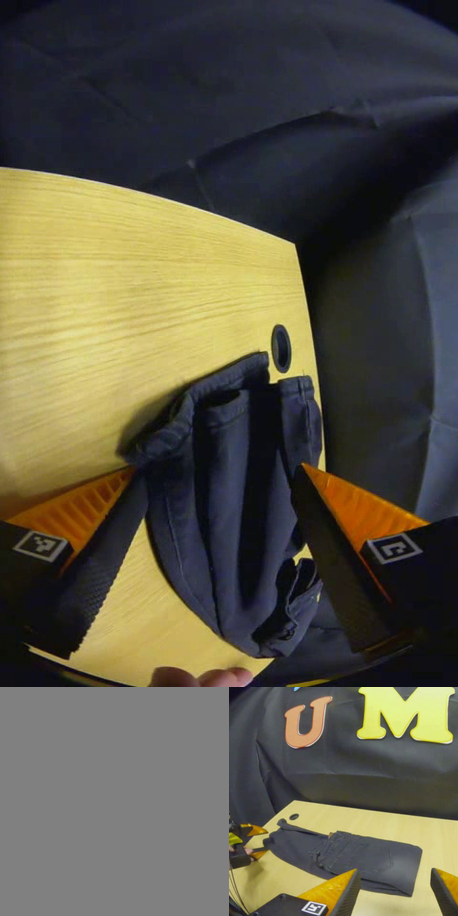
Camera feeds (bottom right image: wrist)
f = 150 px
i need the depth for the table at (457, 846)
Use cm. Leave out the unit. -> 36.0
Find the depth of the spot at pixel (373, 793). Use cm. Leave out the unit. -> 61.9
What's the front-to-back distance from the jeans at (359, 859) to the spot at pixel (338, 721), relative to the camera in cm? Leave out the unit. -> 16.5
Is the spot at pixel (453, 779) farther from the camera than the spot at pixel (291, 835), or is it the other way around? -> spot at pixel (291, 835)
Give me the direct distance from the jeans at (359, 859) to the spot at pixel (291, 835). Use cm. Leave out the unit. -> 31.5
